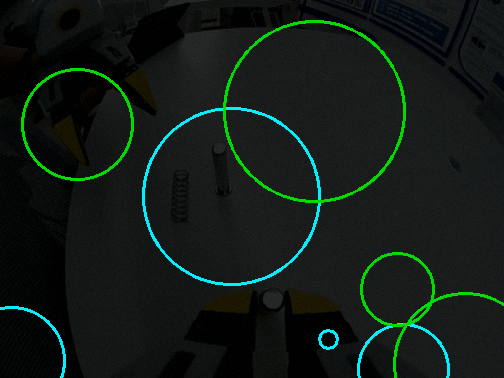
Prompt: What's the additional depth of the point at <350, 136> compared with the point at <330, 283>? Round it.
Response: 4 inches

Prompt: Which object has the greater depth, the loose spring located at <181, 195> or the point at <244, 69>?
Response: the point at <244, 69>

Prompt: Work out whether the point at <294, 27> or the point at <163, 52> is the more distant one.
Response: the point at <294, 27>

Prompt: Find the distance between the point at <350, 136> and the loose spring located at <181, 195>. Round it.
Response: 9 inches

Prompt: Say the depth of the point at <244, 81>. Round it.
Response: 13 inches

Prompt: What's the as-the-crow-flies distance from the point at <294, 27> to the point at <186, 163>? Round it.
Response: 103 inches

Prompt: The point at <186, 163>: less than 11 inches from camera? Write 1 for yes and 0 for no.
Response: 1

